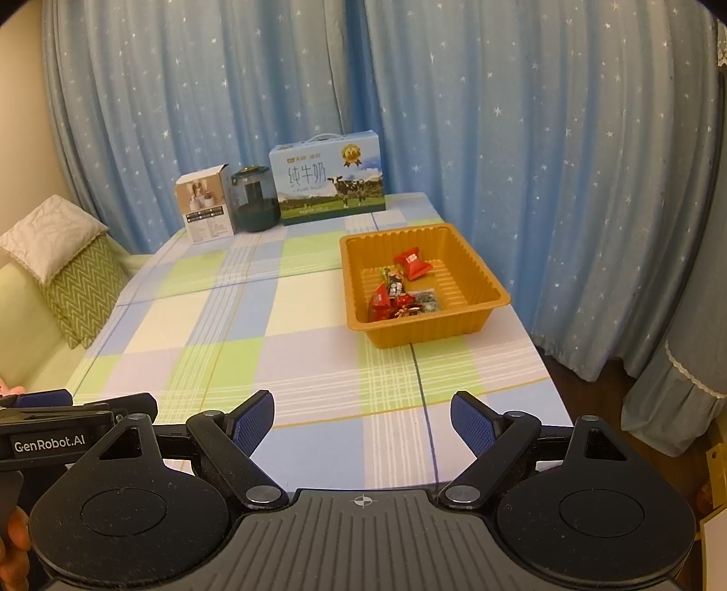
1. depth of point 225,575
About 3.6 centimeters.
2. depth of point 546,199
About 95.8 centimeters.
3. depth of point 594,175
About 84.9 centimeters.
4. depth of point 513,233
About 100.8 centimeters.
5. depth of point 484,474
About 6.3 centimeters.
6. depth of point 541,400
About 36.4 centimeters.
